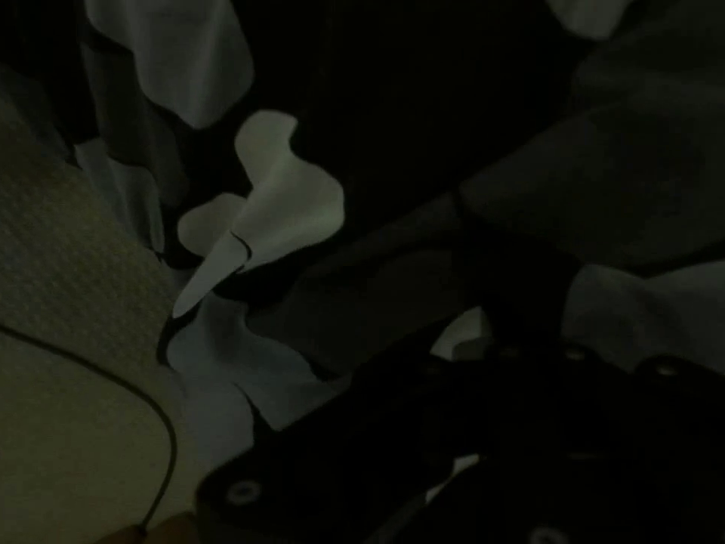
nearest to cam (pixel (105, 144)|the blanket near (282, 196)):
the blanket near (282, 196)
3D distance between pixel (105, 144) and the blanket near (282, 196):
8.2 in
sensor-to-pixel (27, 472) distance:
38.1 in
nearest pick (pixel (279, 215), pixel (149, 180)):
pixel (279, 215)
pixel (9, 313) depth:
36.5 in
real distance pixel (337, 261) to pixel (149, 180):
8.1 in
camera-to-pixel (275, 246) distance:
7.3 in
viewer distance to pixel (337, 261):
6.9 in
